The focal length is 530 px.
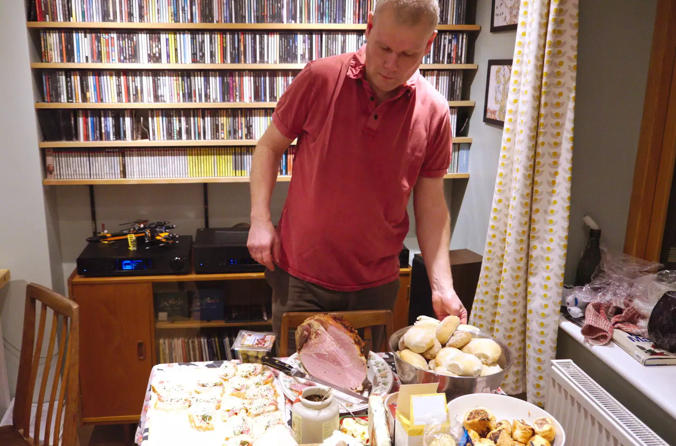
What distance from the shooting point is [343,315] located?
1.47 meters

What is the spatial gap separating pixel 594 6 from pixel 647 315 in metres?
1.07

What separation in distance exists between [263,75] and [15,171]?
4.06 feet

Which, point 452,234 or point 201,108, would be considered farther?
point 452,234

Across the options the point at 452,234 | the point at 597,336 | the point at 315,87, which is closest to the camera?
the point at 315,87

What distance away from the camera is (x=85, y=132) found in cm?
256

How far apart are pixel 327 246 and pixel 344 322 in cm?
30

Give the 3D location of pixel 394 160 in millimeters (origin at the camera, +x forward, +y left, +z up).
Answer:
(1462, -154, 172)

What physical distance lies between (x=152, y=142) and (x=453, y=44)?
1.58m

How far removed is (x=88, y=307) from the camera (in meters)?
2.44

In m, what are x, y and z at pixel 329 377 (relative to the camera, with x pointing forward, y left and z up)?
(1.25, 0.02, -0.36)

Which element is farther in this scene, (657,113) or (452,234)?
(452,234)

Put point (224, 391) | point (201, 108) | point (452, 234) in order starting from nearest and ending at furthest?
point (224, 391), point (201, 108), point (452, 234)

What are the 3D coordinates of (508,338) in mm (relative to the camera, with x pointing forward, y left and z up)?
(2018, -644, -435)

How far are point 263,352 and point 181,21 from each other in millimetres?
1812

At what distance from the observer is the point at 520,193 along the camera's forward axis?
1.89 m

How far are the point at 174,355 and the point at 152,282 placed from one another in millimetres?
441

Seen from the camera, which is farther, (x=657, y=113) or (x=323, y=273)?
(x=657, y=113)

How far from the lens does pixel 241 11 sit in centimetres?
253

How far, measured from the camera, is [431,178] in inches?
61.6

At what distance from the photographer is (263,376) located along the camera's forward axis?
1.26 metres

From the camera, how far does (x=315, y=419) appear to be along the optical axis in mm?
982

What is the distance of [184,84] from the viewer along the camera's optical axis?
2.57m
